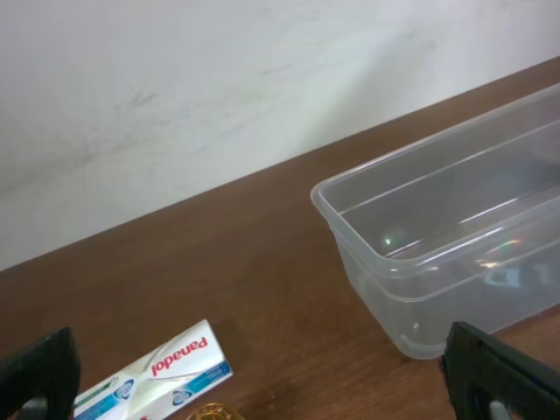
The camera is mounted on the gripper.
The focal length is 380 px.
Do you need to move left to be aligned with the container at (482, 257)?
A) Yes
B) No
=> B
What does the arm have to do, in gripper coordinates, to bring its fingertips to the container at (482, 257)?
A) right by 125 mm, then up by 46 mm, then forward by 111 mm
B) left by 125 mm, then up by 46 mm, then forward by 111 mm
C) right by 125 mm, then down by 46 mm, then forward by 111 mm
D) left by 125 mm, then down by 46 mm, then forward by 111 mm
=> C
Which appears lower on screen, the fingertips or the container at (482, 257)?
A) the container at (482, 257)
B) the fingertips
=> B
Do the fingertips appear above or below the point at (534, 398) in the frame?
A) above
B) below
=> A
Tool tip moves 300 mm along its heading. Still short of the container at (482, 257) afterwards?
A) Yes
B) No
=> B
